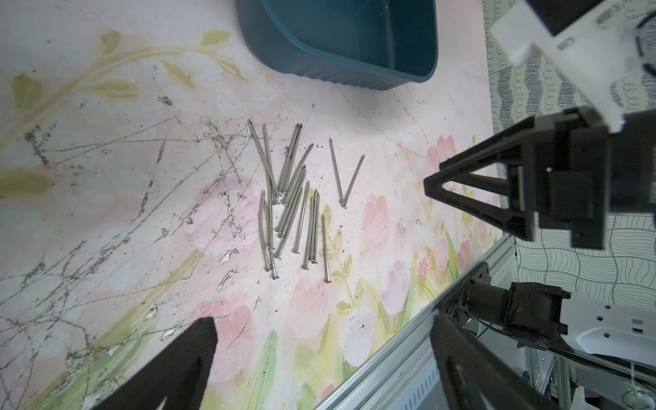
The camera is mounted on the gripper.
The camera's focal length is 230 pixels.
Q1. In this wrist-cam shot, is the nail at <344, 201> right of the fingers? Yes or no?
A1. Yes.

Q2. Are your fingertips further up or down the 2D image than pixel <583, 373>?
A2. In the 2D image, the fingertips appear further up.

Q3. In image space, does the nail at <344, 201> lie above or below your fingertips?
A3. In the photo, the nail at <344, 201> is above the fingertips.

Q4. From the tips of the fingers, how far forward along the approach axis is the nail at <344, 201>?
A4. Around 7.6 inches to go.

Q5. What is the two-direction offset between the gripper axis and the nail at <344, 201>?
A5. You'd move 1.1 inches to the right and 1.7 inches down.

